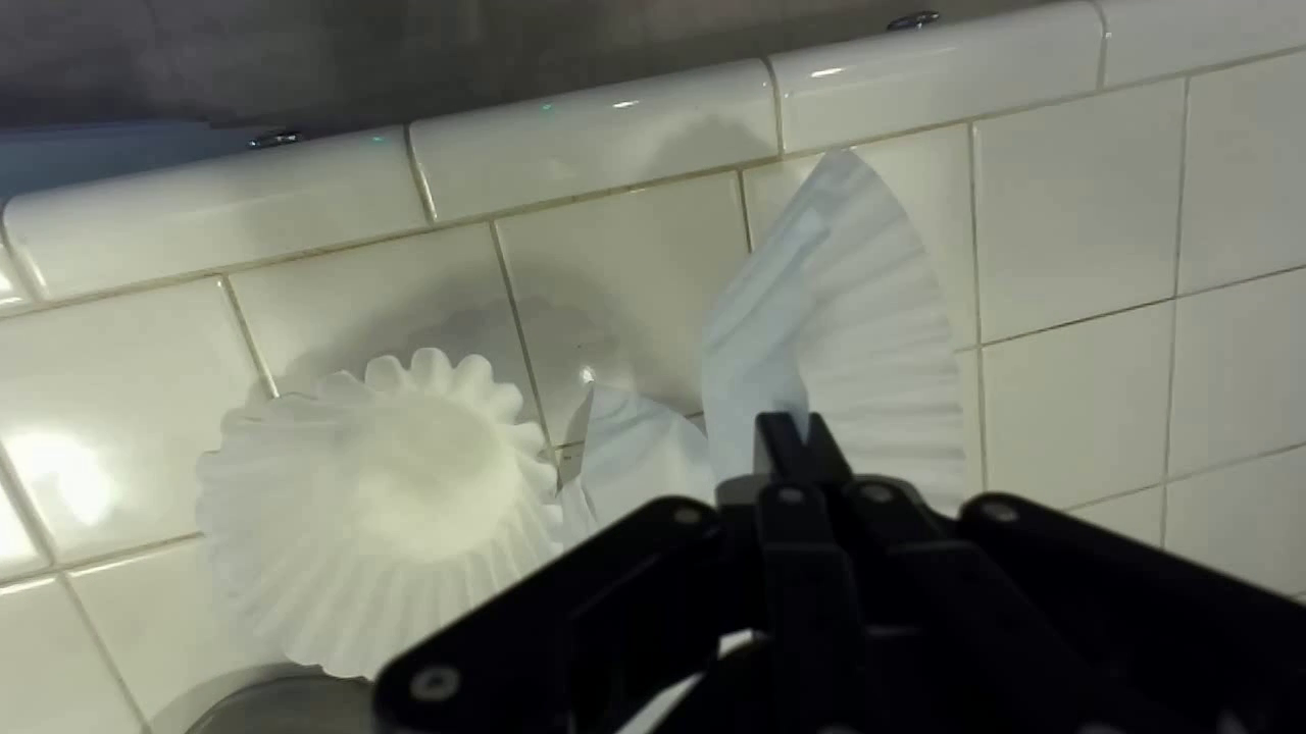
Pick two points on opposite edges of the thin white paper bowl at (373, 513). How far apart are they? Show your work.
True size ~ 13.8 cm
Opposite edges: (216, 579), (540, 451)
Size in pixels = sqrt((540 - 216)**2 + (579 - 451)**2) = 348 px
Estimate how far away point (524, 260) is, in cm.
33.5
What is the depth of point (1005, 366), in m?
0.398
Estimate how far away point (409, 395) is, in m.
0.334
